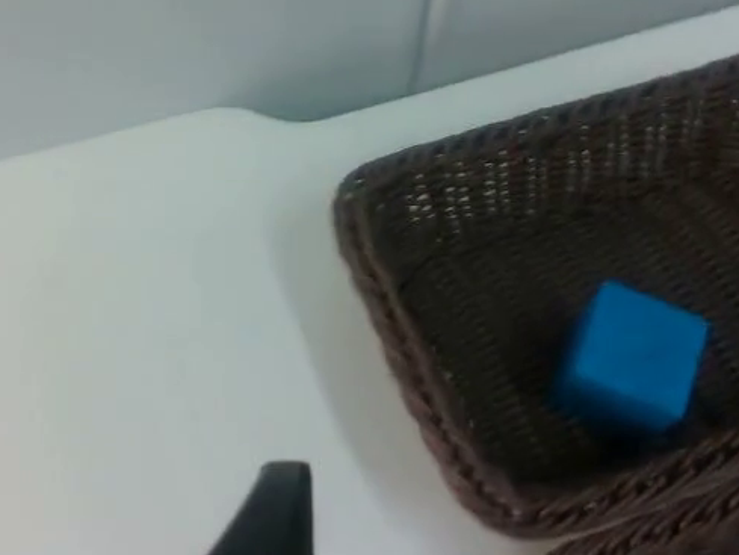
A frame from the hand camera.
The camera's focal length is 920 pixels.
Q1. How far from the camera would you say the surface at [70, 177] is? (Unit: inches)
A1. Around 20.1 in.

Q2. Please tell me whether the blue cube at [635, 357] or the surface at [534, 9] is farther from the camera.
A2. The farther one is the surface at [534, 9].

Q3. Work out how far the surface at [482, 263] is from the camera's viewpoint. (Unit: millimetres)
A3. Approximately 489 mm.

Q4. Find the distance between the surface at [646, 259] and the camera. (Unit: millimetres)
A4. Approximately 501 mm.

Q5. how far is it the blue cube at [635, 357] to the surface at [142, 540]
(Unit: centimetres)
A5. It's about 23.4 cm.

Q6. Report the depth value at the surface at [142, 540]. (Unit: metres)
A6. The depth is 0.418 m.

